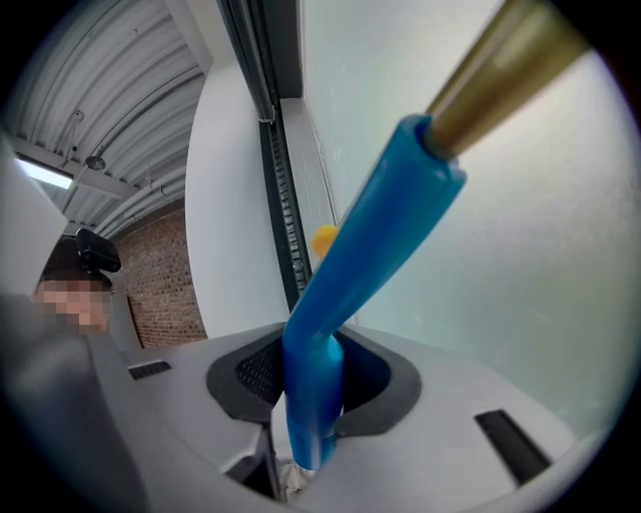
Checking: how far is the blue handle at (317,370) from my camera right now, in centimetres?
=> Approximately 7 centimetres.
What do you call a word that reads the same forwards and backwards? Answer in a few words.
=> A palindrome
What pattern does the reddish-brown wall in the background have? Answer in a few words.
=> Rows of bricks
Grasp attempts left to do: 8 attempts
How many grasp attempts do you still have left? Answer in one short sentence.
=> I have 8 grasp attempts left.
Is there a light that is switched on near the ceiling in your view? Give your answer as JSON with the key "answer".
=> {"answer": "yes"}
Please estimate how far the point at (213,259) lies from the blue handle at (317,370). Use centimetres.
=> Approximately 34 centimetres.
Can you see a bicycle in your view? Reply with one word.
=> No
